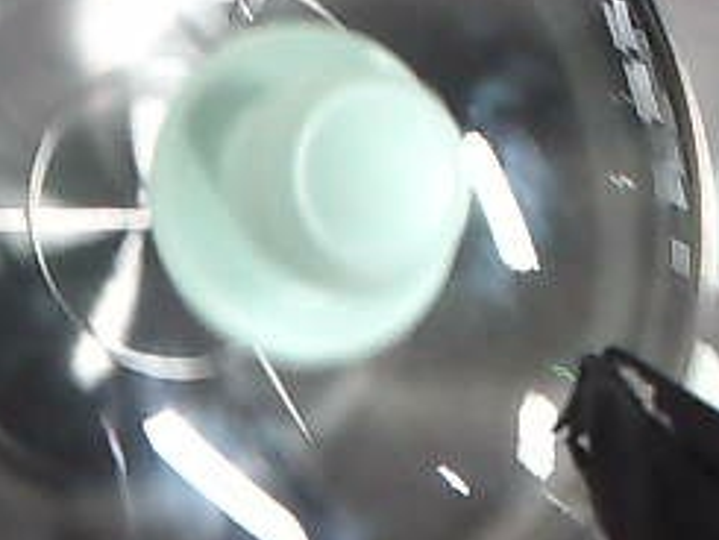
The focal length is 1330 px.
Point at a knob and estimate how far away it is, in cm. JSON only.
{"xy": [309, 189], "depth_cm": 17.2}
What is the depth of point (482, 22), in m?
0.247
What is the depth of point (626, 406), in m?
0.108
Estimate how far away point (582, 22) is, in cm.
23.8
